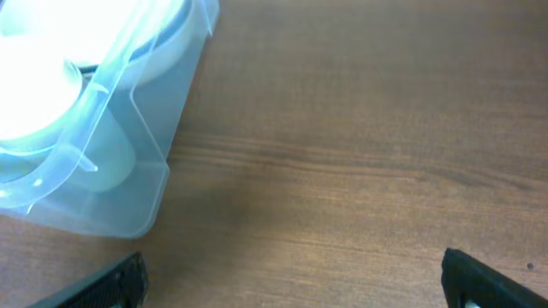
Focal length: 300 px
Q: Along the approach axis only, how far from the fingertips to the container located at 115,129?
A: 16.6 cm
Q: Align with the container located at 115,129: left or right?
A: Left
